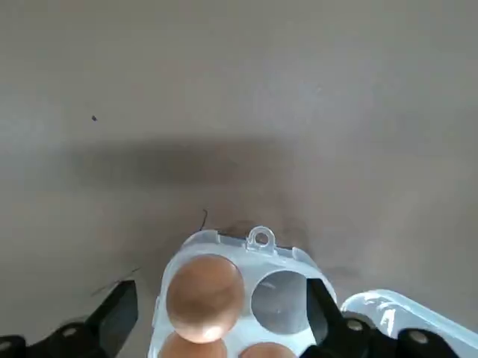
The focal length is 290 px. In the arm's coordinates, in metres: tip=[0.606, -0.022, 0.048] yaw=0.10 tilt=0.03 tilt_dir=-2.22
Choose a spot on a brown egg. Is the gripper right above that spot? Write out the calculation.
Brown egg: at (205, 297)
Spot straight below the gripper: (224, 281)
Error right in the image ≈ -0.008 m
Error up in the image ≈ -0.004 m
Image right, in the arm's axes = (cos(yaw), sin(yaw)) = (cos(0.10), sin(0.10)) = (0.995, 0.100)
Image up, in the arm's axes = (-sin(yaw), cos(yaw)) = (-0.100, 0.995)
Move = error right × image right + error up × image up = -0.008 × (0.995, 0.100) + (-0.004) × (-0.100, 0.995) = (-0.008, -0.005) m
Goal = tip + move = (0.606, -0.022) + (-0.008, -0.005) = (0.598, -0.027) m
Length of the move = √((-0.008)² + (-0.005)²) = 0.009 m
Lined up (within 0.02 m)? 0.009 < 0.02, so yes
